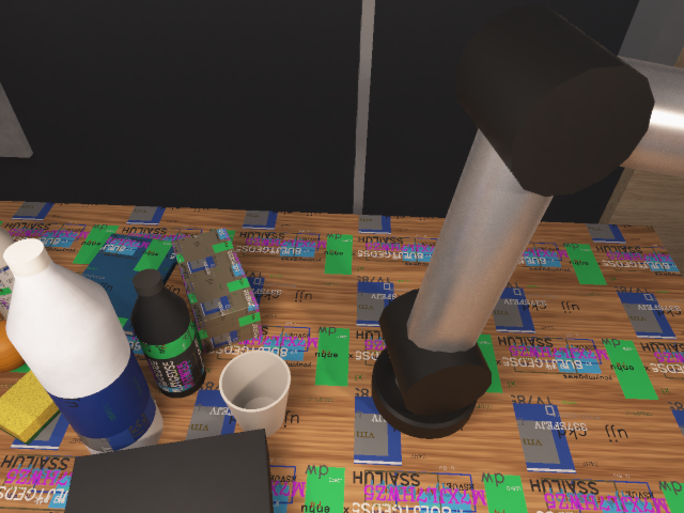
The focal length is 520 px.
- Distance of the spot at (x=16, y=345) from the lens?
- Roughly 17.7 inches from the viewpoint.
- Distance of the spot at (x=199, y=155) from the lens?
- Roughly 99.2 inches from the viewpoint.
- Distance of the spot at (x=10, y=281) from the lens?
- Roughly 27.4 inches from the viewpoint.
